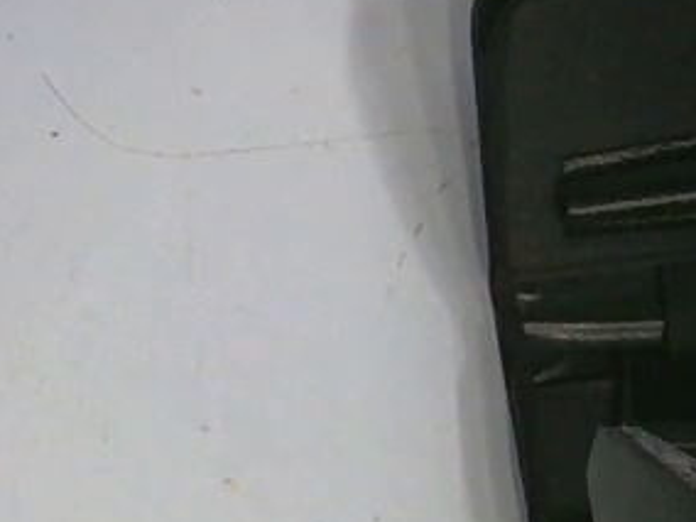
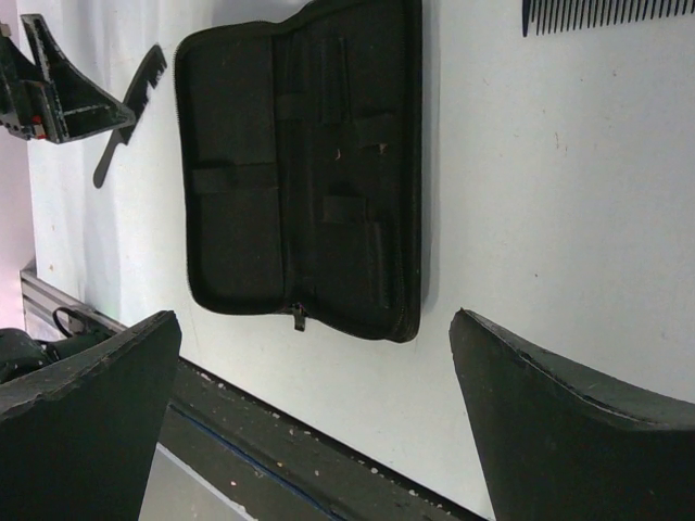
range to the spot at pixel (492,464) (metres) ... 0.117
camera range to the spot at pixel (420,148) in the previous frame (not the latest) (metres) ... 0.338
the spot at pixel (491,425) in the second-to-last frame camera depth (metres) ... 0.322
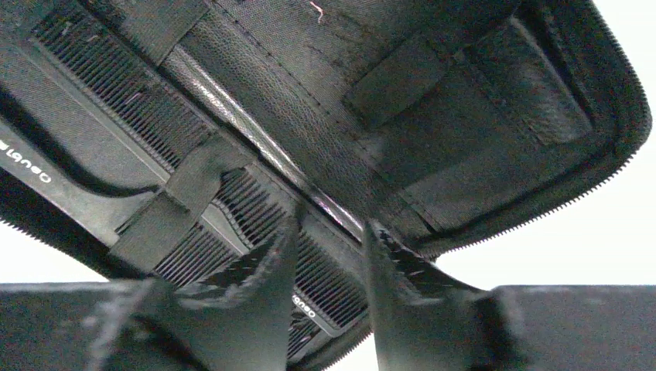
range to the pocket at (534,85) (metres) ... 0.117
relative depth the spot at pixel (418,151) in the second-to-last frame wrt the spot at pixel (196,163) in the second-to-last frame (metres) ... -0.100
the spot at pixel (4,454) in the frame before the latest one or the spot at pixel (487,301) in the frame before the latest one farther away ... spot at pixel (487,301) in the frame before the latest one
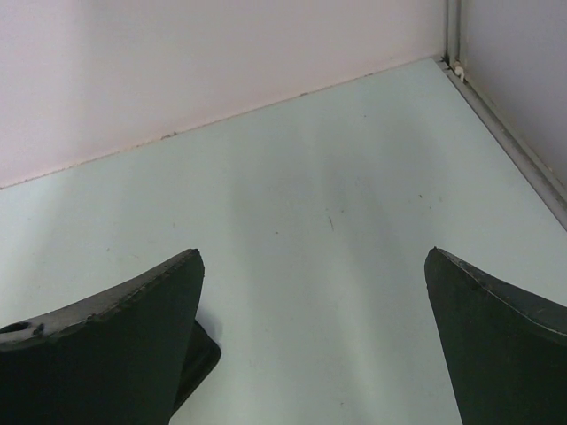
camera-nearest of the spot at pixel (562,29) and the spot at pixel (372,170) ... spot at pixel (562,29)
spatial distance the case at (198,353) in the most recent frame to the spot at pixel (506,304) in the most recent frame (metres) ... 0.371
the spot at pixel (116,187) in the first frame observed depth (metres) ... 0.327
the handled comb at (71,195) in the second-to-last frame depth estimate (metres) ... 0.131
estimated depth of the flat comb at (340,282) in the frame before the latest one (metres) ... 0.162
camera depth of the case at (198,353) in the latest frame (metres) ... 0.405
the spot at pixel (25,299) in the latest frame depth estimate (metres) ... 0.563
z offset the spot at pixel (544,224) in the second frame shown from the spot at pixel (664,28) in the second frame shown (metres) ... 0.040
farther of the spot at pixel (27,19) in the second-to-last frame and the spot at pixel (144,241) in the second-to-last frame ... spot at pixel (144,241) in the second-to-last frame
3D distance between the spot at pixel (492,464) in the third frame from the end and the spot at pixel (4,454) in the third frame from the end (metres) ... 0.103
